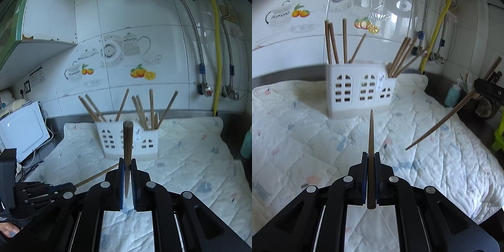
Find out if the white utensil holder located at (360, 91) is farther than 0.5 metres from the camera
No.

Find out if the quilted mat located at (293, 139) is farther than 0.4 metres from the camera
No.

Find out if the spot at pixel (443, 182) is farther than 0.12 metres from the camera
Yes.

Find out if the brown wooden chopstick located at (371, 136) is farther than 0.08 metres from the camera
Yes.

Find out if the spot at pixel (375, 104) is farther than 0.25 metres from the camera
Yes.

